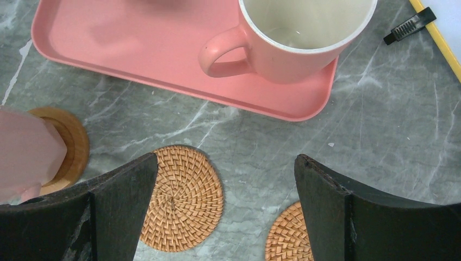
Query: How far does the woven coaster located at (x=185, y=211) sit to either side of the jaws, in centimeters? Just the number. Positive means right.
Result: -4.2
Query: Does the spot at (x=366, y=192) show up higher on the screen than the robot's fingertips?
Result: nope
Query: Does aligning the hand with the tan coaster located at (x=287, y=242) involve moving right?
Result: yep
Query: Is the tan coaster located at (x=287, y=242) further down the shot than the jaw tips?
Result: yep
